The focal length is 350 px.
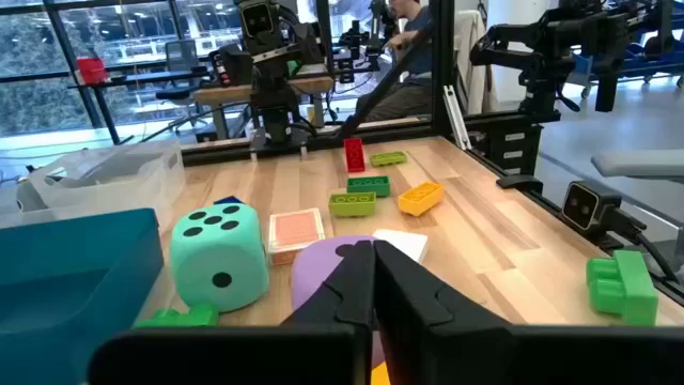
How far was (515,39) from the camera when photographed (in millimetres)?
806

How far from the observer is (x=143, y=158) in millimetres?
663

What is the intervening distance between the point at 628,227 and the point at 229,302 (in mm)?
408

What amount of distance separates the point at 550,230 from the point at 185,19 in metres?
4.407

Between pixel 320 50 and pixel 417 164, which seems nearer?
pixel 320 50

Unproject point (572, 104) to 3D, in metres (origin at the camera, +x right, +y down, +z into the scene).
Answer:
(0.516, -0.207, 0.775)

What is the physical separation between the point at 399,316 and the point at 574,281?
0.327 metres

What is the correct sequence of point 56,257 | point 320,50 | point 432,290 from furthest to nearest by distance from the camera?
point 320,50, point 56,257, point 432,290

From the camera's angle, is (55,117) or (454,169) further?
(55,117)

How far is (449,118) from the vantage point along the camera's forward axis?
0.746 m

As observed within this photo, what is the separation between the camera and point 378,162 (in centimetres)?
64.1

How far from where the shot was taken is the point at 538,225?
0.415 metres

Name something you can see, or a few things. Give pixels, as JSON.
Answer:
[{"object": "purple die", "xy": [320, 266]}]

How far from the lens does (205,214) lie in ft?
1.129

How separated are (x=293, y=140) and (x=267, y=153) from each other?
0.062 meters

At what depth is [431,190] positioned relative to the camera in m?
0.477

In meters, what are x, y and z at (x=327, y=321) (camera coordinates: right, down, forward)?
(-0.003, 0.021, 0.059)

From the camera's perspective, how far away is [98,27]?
379.3 cm
